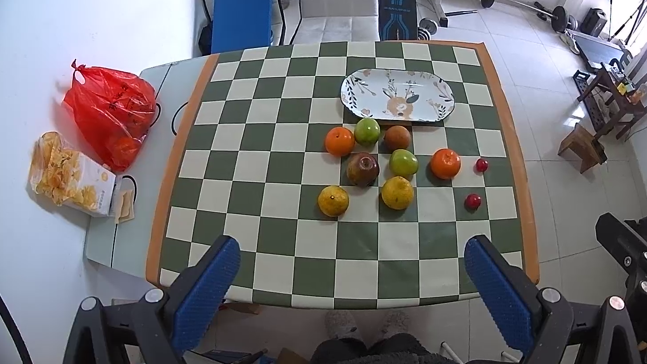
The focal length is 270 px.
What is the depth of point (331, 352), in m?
0.610
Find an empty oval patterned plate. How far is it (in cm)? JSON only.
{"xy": [397, 96], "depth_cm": 66.6}
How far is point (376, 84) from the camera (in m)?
0.684
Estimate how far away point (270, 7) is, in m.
1.105
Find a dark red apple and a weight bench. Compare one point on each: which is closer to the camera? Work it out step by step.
Dark red apple: at (363, 168), depth ≈ 52.9 cm
Weight bench: at (397, 6), depth ≈ 175.8 cm
Depths: 52.9 < 175.8
Closer: dark red apple
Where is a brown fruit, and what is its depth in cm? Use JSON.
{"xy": [396, 137], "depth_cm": 56.5}
